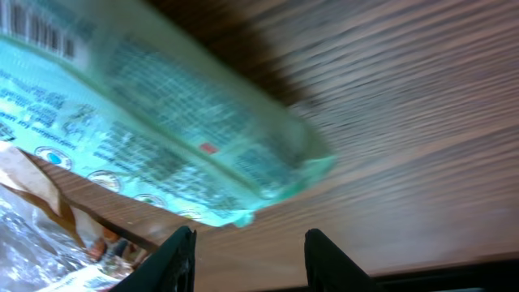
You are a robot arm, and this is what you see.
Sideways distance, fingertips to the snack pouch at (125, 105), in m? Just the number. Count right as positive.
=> -0.040
